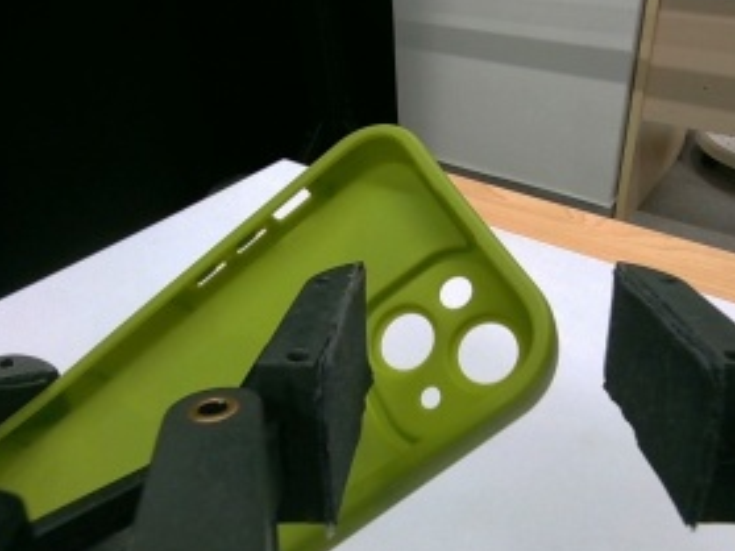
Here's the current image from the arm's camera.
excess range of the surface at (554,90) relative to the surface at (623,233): 0.96 metres
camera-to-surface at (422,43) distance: 1.64 metres
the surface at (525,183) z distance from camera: 1.65 metres
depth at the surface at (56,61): 1.08 metres
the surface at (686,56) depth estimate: 1.20 metres
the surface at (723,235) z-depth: 1.47 metres
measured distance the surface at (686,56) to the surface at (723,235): 0.54 metres
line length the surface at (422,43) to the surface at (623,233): 1.32 metres
